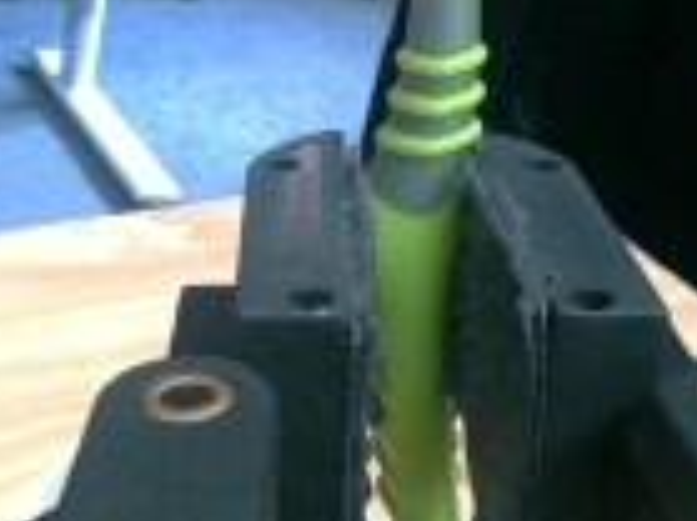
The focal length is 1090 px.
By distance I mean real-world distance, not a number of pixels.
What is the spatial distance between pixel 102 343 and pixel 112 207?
1.258 m

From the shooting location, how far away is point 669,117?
4.973 ft

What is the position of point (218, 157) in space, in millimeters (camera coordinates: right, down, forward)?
(-223, -176, 1844)

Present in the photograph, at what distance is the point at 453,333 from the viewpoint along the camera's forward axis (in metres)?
0.101

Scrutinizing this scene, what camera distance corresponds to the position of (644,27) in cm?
153.6

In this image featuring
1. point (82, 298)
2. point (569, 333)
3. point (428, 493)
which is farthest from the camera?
point (82, 298)

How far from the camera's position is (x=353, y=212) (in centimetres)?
9.5

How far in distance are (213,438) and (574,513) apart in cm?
3.0

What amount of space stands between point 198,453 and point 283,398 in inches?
0.54

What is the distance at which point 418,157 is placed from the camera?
0.318 ft

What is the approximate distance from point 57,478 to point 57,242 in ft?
0.451

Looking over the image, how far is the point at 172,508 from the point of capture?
0.064 meters

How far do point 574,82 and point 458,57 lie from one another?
5.272 ft

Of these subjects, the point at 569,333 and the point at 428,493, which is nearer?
the point at 569,333

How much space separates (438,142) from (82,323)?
0.350m

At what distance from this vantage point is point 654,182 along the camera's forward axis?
5.078ft

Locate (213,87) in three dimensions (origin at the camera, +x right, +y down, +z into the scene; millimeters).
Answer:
(-260, -332, 2062)

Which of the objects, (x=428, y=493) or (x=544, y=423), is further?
(x=428, y=493)

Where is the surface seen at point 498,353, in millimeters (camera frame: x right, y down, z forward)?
(12, 7, 87)

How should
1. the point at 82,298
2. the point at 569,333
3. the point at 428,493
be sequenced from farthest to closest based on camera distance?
the point at 82,298 → the point at 428,493 → the point at 569,333

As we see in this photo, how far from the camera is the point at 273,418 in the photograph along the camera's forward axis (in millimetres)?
72

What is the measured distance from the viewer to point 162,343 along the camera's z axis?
1.408 feet

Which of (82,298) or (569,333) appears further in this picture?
(82,298)
